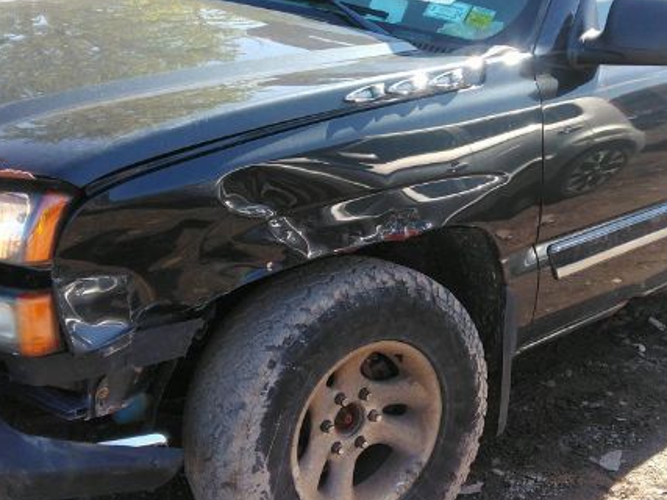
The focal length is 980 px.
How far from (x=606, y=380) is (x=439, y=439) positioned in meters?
1.39

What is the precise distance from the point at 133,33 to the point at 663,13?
4.73ft

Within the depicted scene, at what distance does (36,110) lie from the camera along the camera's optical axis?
2129mm

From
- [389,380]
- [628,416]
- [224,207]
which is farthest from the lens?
[628,416]

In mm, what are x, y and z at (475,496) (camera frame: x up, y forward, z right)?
(-770, 3065, 446)

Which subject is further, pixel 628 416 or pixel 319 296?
pixel 628 416

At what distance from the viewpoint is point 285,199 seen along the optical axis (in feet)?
7.16

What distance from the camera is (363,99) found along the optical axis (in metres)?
2.34

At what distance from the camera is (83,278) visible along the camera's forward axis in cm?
199

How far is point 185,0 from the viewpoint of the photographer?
324 cm

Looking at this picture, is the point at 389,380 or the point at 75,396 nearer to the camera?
the point at 75,396

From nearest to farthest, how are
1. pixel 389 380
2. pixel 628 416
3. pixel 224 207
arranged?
pixel 224 207 < pixel 389 380 < pixel 628 416

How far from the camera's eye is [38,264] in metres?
1.96

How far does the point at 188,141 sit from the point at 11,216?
1.26 feet

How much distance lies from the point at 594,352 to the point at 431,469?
1596 millimetres

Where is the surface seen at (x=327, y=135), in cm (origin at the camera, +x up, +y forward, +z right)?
(26, 224, -1)

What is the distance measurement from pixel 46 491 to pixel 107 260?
0.49 metres

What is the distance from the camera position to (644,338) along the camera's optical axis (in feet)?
13.8

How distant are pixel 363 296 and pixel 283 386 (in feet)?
0.97

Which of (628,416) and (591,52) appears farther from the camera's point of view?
(628,416)

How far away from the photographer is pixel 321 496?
2.55 meters

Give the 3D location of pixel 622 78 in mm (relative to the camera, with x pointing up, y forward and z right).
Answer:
(511, 2879, 863)

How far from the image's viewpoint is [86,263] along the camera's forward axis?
1.97 metres
